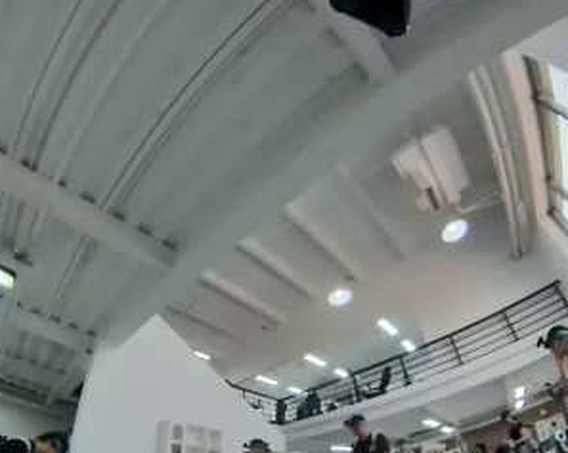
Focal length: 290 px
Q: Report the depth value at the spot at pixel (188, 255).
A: 197.1 centimeters, roughly.
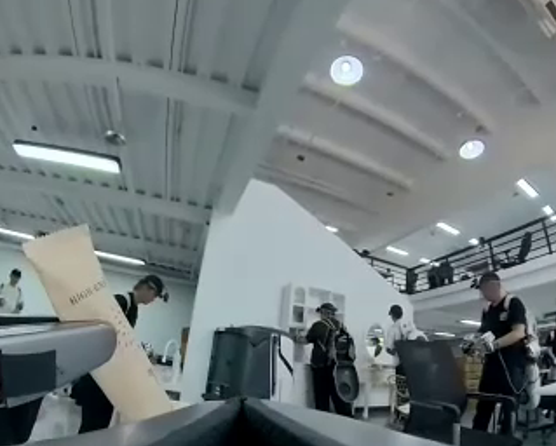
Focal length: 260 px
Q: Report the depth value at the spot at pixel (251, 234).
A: 359.7 centimeters, roughly.
